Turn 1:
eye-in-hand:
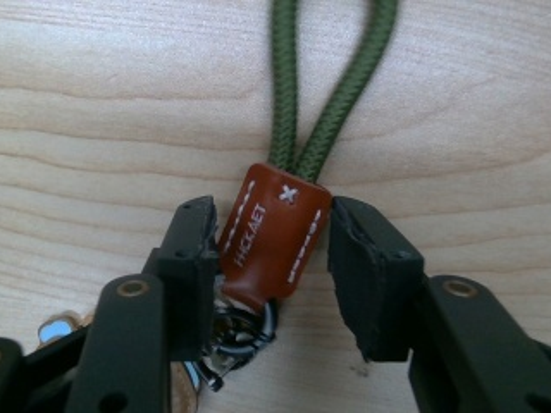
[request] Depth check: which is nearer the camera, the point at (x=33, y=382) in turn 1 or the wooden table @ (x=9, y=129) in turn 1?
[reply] point at (x=33, y=382) in turn 1
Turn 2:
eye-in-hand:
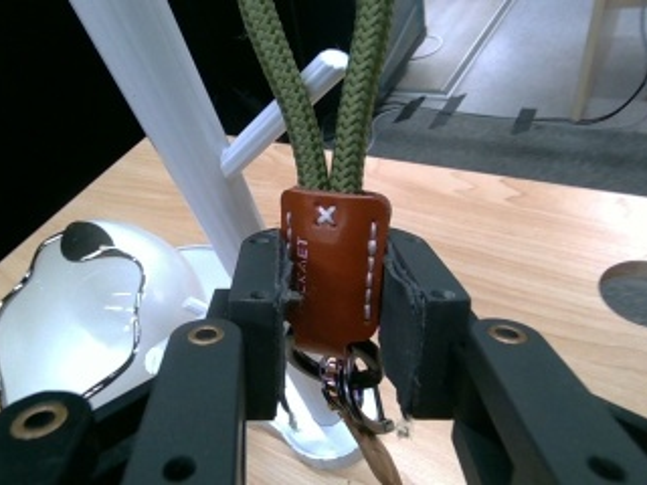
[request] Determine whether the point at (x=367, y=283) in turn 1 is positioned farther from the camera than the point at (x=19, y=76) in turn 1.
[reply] no
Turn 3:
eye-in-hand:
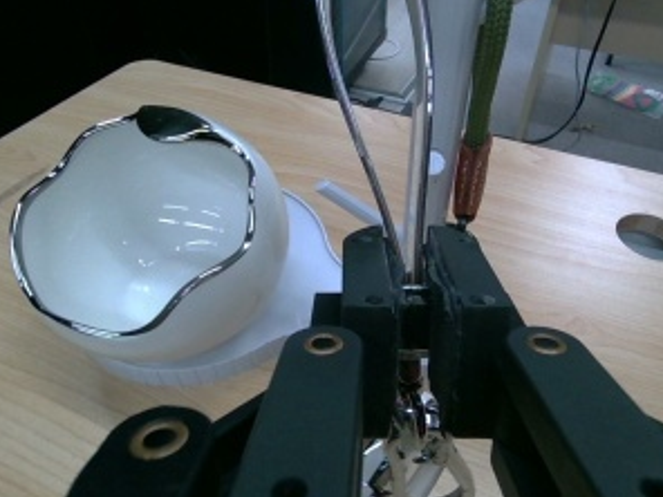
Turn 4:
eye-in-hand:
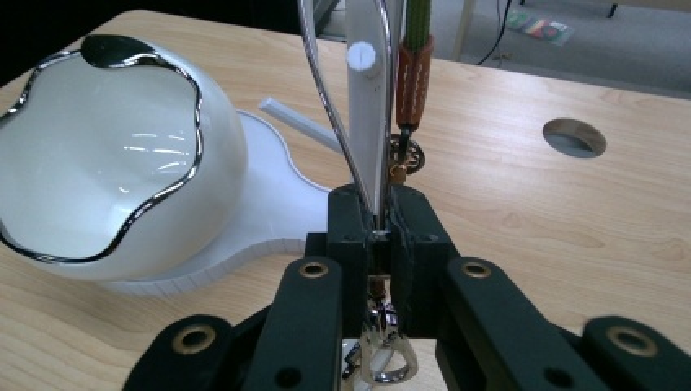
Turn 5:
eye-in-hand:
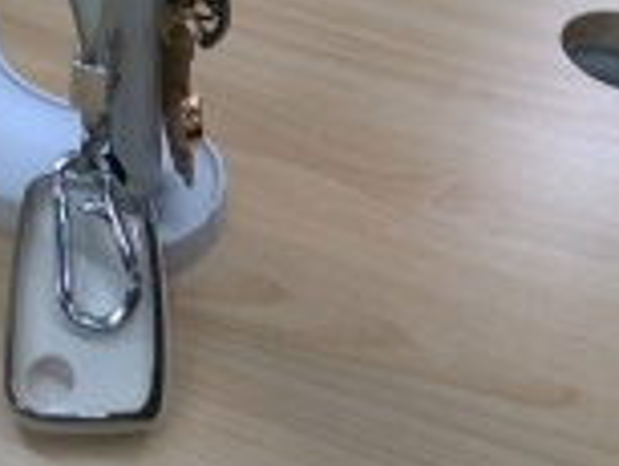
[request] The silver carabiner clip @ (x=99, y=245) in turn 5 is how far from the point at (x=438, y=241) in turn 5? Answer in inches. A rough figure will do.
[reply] 4
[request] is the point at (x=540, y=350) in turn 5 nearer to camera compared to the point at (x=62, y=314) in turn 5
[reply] no
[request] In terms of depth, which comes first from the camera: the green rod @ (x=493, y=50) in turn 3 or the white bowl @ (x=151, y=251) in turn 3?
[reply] green rod
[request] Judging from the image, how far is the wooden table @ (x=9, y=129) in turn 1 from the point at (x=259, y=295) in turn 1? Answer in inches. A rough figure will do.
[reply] 4
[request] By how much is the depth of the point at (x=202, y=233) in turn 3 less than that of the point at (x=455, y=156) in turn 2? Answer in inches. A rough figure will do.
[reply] 45
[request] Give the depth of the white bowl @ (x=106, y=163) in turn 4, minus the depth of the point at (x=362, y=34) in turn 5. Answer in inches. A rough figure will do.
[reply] -4
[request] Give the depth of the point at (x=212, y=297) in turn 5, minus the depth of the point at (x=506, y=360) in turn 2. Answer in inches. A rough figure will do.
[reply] 7
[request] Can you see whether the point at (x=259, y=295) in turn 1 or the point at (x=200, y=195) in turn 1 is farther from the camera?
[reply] point at (x=200, y=195) in turn 1
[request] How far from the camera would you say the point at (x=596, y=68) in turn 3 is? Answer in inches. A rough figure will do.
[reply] 76
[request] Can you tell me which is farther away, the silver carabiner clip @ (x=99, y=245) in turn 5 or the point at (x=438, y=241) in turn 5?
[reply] point at (x=438, y=241) in turn 5
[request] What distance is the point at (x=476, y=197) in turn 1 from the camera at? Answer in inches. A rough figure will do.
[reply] 4
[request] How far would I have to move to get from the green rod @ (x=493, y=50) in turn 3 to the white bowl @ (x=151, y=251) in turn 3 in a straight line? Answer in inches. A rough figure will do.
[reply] 9
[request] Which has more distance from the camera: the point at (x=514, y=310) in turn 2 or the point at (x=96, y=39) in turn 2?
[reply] point at (x=514, y=310) in turn 2
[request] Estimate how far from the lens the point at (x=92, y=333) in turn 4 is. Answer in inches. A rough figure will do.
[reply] 8
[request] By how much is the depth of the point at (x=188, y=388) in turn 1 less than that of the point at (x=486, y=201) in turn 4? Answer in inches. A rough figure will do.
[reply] 6
